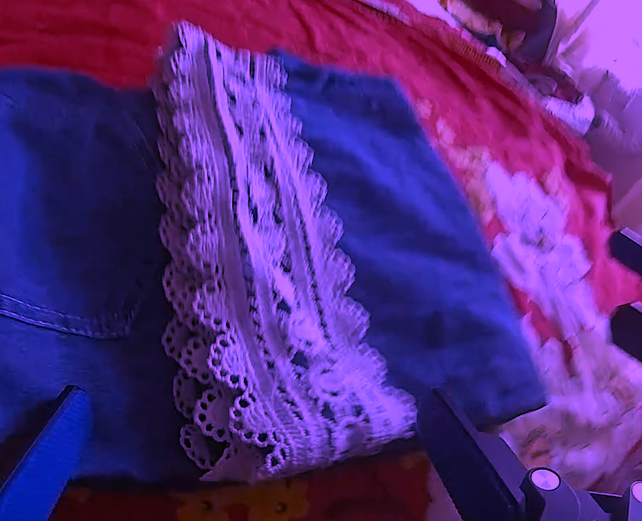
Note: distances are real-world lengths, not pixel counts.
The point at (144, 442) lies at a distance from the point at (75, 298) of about 2 inches.
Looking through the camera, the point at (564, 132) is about 20 inches away.
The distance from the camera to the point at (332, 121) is 9 inches.
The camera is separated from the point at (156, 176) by 6 inches.
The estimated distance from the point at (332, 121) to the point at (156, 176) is 4 inches.
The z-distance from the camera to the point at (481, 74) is 19 inches.
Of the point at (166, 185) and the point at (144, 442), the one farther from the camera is the point at (166, 185).
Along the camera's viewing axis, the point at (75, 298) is 4 inches out.
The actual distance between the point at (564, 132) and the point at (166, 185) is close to 23 inches.
